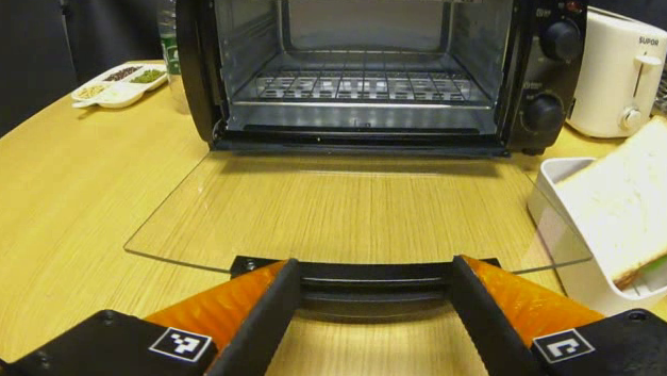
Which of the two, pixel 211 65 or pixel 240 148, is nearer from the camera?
pixel 211 65

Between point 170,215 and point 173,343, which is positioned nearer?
point 173,343

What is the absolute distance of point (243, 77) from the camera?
31.9cm

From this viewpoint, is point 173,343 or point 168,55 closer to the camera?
point 173,343

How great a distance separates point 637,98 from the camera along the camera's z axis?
0.253 meters

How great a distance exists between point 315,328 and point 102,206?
22.6 centimetres

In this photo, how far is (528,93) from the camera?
0.238m

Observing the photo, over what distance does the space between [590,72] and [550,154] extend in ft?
0.371

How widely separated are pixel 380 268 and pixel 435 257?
7.3 centimetres

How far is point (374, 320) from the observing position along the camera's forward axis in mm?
186

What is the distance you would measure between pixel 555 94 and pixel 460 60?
16.4cm

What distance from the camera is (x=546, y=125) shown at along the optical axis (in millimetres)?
247

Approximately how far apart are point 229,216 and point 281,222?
43 millimetres

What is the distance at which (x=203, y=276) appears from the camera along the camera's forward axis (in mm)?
214

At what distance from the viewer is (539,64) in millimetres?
217

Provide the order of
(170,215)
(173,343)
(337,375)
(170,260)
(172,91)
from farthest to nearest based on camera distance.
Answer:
(172,91) → (170,215) → (170,260) → (337,375) → (173,343)

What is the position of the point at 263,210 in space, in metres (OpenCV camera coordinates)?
(-0.056, 0.021, 0.267)

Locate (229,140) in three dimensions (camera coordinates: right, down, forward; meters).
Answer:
(-0.098, -0.047, 0.305)

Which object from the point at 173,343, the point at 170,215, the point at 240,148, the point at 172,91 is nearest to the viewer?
the point at 173,343

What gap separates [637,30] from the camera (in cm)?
20.3

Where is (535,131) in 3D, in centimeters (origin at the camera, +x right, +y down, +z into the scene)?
(17.7, -5.0, 25.7)

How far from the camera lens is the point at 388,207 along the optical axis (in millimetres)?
264

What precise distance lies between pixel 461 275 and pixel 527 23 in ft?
0.698
